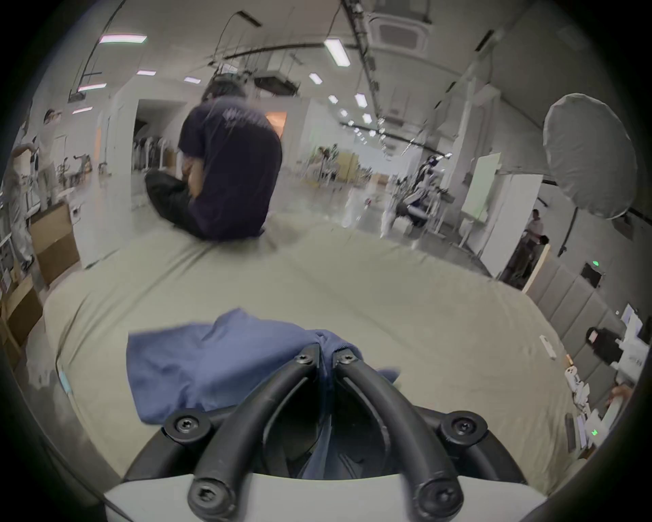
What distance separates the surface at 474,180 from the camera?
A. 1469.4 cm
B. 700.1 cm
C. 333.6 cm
C
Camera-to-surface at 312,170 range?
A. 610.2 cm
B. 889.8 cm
A
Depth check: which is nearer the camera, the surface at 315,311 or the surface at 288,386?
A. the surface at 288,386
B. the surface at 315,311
A
